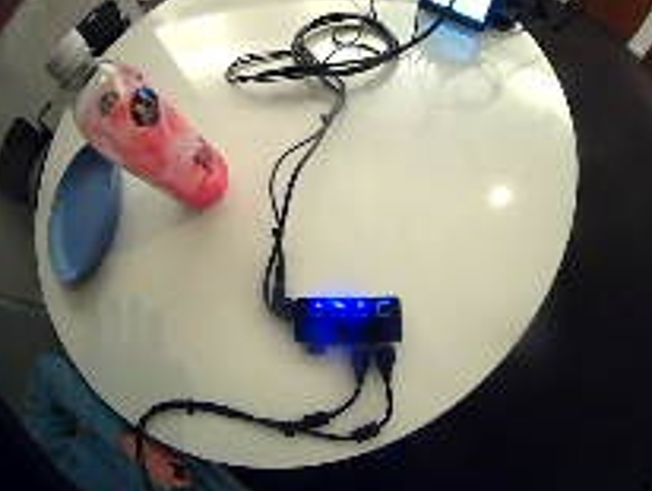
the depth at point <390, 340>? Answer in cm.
19.2 centimetres
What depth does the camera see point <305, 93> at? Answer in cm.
26.8 centimetres
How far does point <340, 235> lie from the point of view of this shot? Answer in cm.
23.1 centimetres
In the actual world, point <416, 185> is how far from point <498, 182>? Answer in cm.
9.7 centimetres
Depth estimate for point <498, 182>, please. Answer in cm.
21.2 centimetres
